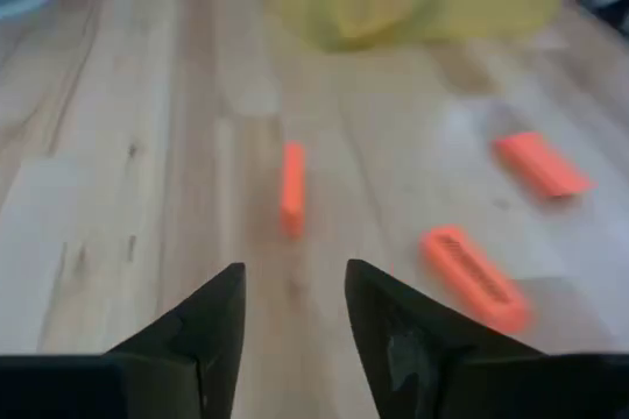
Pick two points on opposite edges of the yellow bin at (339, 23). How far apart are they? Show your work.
Actual span ~ 23.6 cm
Opposite edges: (287, 25), (543, 25)
Span in the image = 543 - 287 = 256 px
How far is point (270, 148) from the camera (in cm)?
25.6
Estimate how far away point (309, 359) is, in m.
0.171
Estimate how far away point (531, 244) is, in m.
0.207
